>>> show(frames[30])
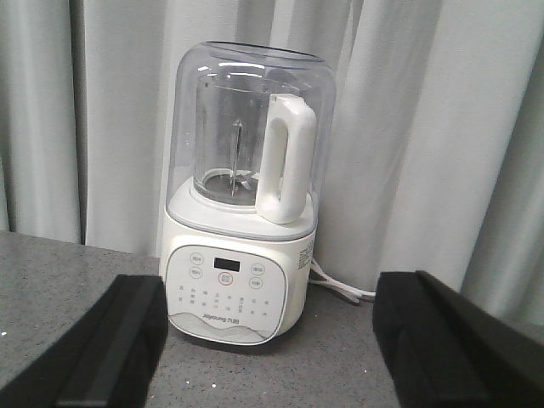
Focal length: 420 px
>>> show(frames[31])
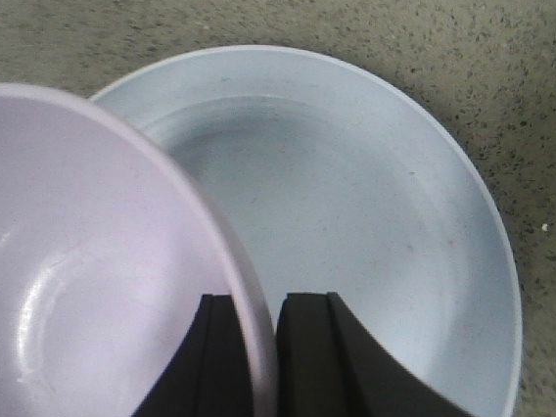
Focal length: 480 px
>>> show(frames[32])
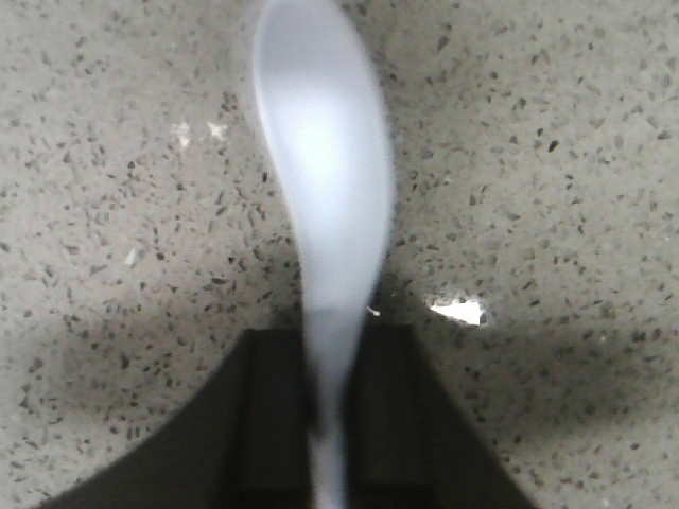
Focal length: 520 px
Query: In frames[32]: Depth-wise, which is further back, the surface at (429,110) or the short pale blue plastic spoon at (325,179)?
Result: The surface at (429,110)
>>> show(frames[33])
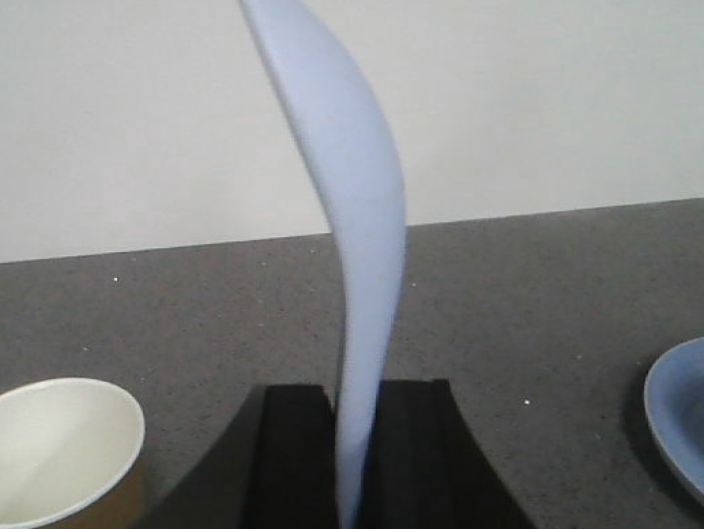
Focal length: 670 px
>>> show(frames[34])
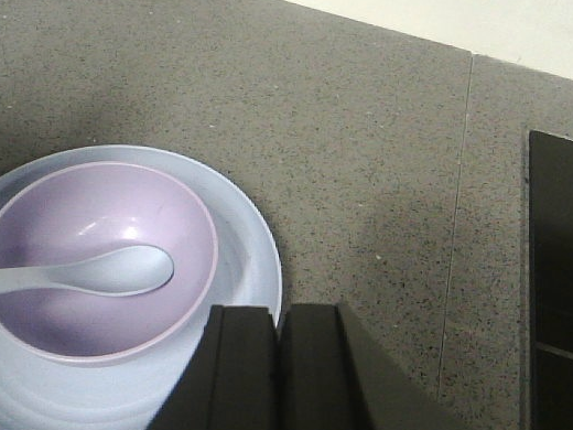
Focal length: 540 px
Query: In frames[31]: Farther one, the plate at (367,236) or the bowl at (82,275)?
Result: The plate
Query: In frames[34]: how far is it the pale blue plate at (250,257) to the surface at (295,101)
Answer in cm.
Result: 19.0 cm
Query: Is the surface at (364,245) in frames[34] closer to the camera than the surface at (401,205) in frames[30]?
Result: Yes
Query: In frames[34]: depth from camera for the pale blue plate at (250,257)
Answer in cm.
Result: 38.0 cm
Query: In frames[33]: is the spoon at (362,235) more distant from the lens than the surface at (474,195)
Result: No
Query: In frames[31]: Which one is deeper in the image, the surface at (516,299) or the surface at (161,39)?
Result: The surface at (161,39)
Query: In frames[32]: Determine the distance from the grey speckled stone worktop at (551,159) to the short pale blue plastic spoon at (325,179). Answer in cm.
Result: 5.6 cm
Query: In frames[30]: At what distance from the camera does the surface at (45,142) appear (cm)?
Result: 67.2 cm
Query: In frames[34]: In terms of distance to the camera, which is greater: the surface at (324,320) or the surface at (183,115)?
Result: The surface at (183,115)
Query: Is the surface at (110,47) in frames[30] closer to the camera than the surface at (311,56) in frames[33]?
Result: No
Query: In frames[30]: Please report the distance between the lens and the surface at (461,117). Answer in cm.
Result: 60.7 cm
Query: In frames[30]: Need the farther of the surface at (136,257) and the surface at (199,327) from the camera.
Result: The surface at (136,257)
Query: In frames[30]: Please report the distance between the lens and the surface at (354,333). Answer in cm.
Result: 60.4 cm
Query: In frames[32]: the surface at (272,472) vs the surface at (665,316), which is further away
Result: The surface at (665,316)
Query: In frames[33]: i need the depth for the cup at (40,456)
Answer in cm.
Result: 35.3 cm
